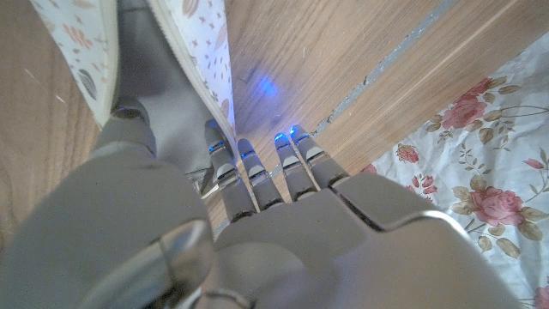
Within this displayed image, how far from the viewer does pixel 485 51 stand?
27.6 centimetres

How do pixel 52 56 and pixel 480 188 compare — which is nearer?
pixel 52 56

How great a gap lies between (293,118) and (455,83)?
296mm

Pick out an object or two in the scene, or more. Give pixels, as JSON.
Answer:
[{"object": "pen bag", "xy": [202, 51]}]

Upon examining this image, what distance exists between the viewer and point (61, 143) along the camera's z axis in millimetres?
148

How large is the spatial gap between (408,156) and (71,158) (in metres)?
0.51

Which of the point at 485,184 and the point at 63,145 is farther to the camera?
the point at 485,184

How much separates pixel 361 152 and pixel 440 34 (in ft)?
0.66

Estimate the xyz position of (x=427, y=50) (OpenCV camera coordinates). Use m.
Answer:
(0.185, -0.117, 0.226)

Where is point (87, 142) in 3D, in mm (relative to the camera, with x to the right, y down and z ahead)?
(-147, -12, 155)

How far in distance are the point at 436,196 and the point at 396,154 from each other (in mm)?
100

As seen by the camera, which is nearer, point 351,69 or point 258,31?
point 258,31

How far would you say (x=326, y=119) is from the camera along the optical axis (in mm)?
254

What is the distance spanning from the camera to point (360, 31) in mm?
172

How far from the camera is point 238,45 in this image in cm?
14.3

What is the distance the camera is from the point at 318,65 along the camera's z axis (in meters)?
0.18

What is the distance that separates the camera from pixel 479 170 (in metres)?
0.32

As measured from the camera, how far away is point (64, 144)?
14.9 centimetres
